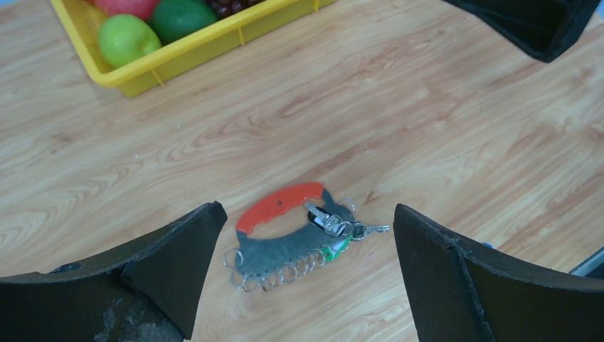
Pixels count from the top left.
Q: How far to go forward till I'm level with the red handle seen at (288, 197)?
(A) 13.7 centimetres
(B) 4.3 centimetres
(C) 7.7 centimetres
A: A
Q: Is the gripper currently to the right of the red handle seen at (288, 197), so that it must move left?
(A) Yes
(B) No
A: A
